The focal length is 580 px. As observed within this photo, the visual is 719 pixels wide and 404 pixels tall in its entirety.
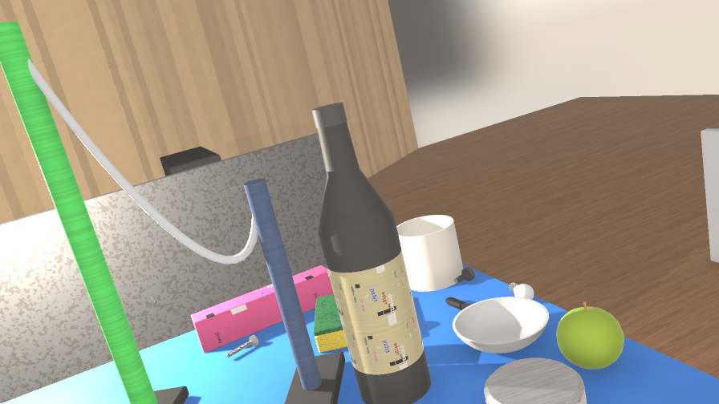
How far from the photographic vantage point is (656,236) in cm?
257.5

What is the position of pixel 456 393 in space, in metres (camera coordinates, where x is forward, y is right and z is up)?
(0.574, 0.097, -0.191)

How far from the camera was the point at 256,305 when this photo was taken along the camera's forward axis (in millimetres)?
809

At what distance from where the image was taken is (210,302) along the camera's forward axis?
116.5cm

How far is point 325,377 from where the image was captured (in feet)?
2.07

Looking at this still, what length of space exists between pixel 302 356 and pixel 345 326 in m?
0.07

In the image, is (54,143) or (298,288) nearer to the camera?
(54,143)

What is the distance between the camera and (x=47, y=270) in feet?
3.41

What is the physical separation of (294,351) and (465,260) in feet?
7.50

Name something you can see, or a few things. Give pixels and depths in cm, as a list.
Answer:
- mug (430, 252): 79.7 cm
- bolt (251, 341): 77.0 cm
- plug (456, 303): 74.0 cm

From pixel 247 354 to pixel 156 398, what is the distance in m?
0.13

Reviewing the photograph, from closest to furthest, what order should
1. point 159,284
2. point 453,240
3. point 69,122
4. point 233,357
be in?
point 69,122
point 233,357
point 453,240
point 159,284

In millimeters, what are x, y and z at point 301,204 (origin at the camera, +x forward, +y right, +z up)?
(1208, -121, -4)

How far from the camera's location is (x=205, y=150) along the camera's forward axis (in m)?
1.91

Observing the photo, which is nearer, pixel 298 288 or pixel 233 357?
pixel 233 357

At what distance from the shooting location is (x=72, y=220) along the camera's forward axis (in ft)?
1.90

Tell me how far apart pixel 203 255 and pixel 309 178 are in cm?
63.1

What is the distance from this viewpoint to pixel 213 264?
3.790ft
